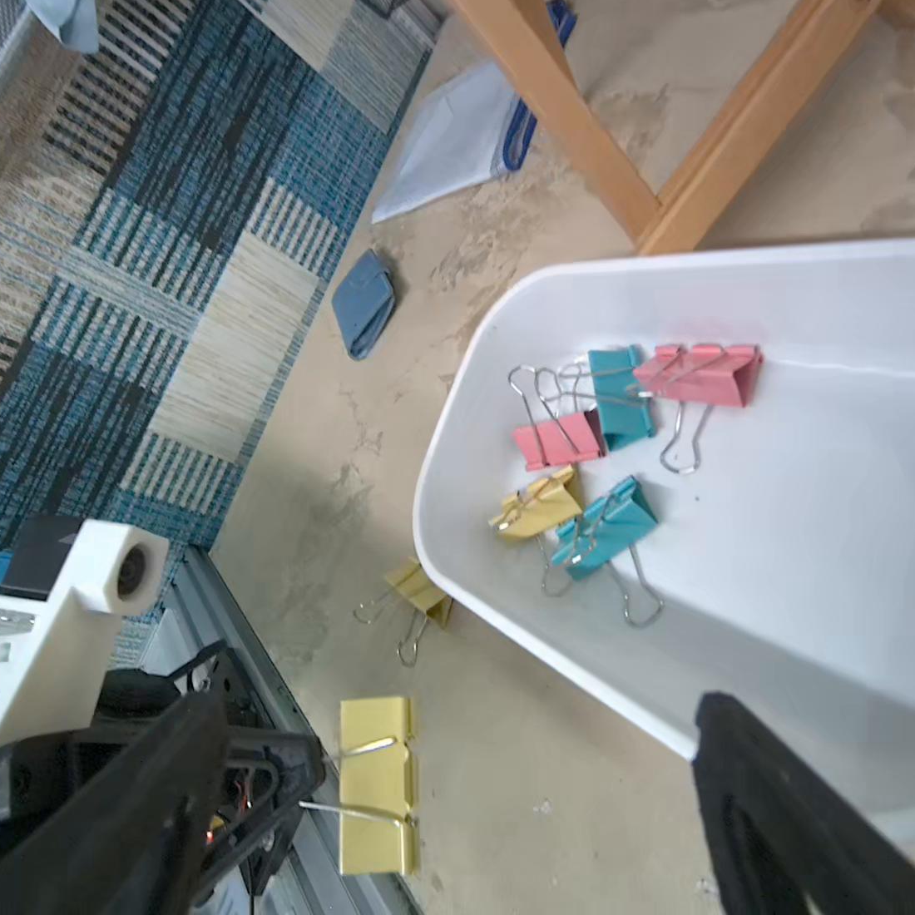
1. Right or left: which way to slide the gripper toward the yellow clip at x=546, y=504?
Right.
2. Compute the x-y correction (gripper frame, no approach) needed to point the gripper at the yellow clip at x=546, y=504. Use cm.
Right 4.6 centimeters, then down 8.8 centimeters.
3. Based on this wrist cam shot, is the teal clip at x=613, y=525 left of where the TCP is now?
No.
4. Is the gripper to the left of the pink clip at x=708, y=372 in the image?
Yes.
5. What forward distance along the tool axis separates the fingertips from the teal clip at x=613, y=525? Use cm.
15.4 centimeters.
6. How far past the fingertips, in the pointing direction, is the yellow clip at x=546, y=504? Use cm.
18.6 centimeters.
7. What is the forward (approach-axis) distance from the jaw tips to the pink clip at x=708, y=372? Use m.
0.181 meters.
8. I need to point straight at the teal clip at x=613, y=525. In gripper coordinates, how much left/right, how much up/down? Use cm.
Right 7.3 centimeters, then down 7.7 centimeters.
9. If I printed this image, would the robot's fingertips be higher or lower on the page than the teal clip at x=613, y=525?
Lower.
